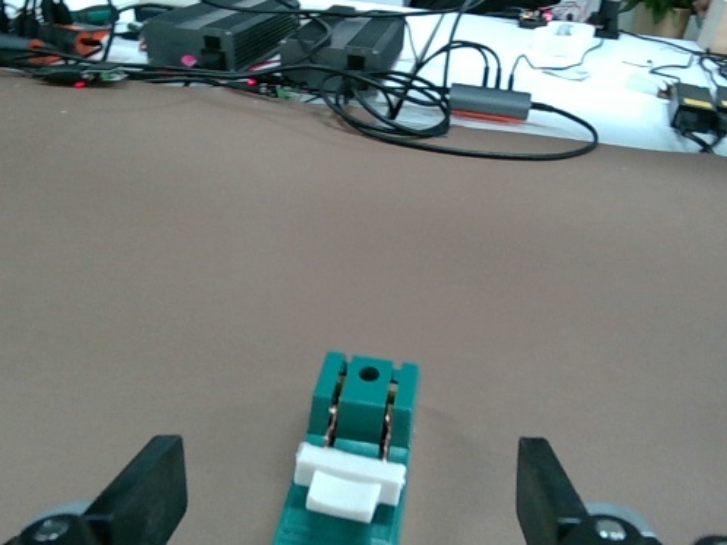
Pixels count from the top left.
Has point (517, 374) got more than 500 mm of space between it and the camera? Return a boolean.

false

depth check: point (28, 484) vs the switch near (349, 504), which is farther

point (28, 484)

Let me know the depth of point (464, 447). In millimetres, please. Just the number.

266

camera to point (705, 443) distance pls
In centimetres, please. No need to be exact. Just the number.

27

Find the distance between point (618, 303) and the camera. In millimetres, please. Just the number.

361

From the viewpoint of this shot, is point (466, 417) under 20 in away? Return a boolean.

true

